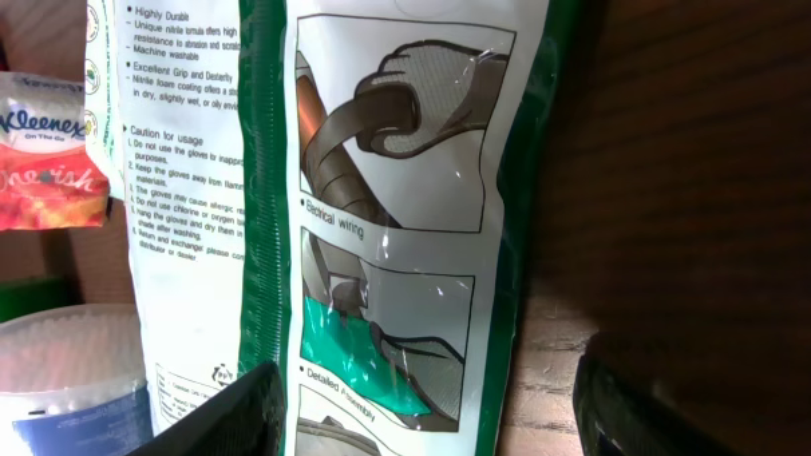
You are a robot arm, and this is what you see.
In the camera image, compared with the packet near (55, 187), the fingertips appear lower.
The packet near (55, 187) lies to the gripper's left.
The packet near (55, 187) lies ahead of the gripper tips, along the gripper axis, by 0.12 m.
